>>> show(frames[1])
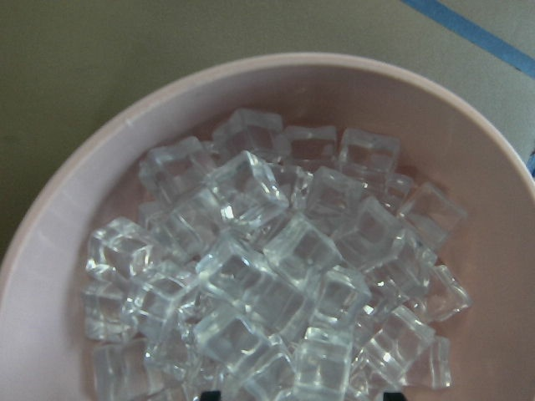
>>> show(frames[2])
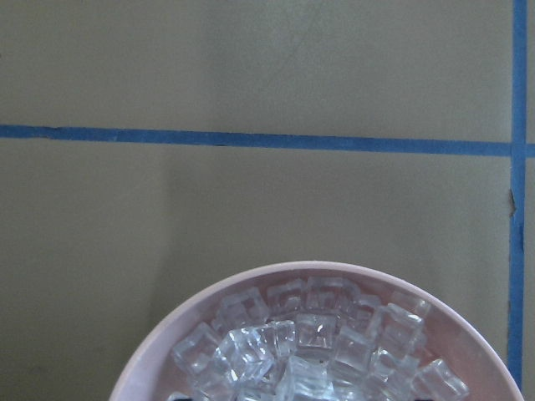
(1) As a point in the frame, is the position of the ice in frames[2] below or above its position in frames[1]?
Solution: below
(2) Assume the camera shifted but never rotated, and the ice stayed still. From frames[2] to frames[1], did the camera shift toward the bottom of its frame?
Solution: yes
